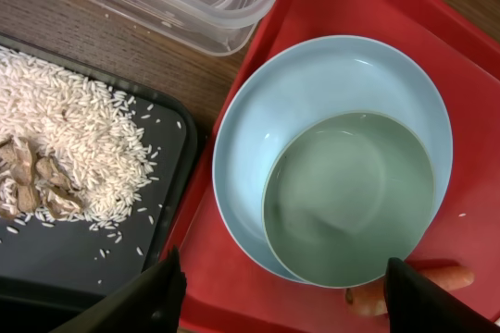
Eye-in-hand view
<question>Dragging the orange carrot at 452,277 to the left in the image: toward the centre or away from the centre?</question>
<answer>Toward the centre.</answer>
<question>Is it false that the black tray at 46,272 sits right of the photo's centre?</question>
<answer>Yes.</answer>
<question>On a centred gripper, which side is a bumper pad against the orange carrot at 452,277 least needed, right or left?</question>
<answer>Left.</answer>
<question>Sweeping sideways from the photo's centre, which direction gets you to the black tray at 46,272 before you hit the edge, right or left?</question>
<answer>Left.</answer>
